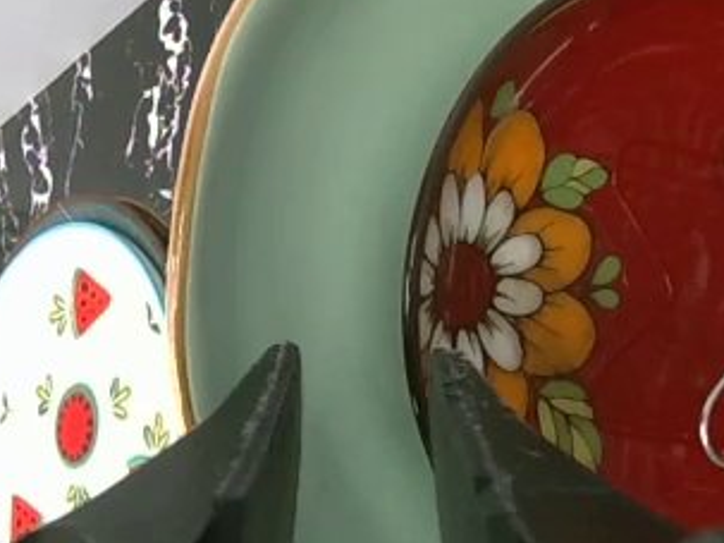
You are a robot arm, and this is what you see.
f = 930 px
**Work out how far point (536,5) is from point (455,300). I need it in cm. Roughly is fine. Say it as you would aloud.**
Seven centimetres.

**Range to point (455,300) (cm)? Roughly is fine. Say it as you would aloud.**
Twenty centimetres.

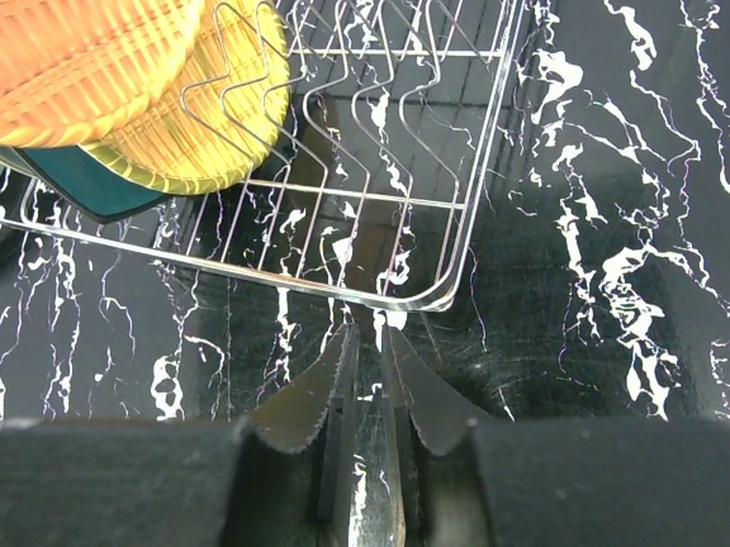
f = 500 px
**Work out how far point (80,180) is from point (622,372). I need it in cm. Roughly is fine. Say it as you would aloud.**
Thirty-three centimetres.

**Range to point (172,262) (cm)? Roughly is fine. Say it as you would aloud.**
Thirty-eight centimetres.

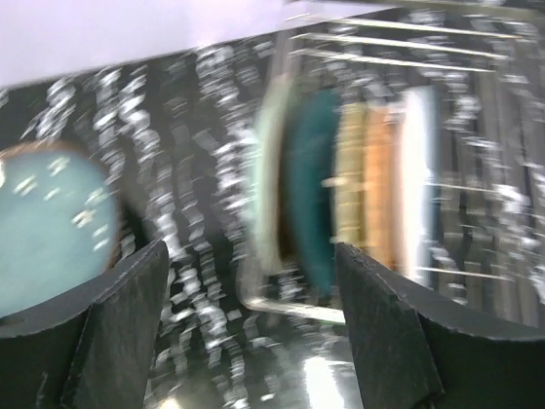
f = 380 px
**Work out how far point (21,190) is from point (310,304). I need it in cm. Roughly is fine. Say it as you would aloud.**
Thirty-seven centimetres.

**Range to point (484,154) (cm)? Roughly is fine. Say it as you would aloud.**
Fifty-three centimetres.

